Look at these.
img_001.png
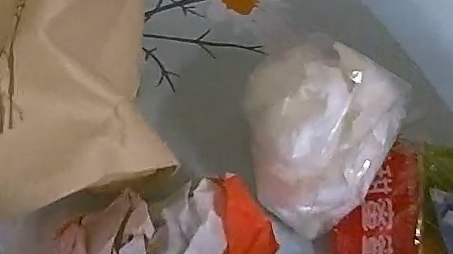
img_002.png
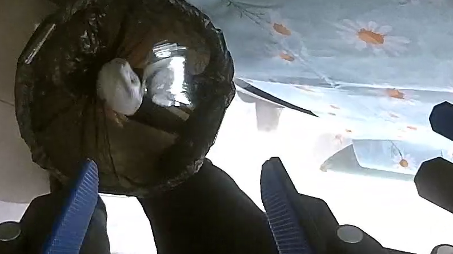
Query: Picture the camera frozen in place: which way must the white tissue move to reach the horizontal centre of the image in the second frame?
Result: right
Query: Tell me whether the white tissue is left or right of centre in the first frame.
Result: right
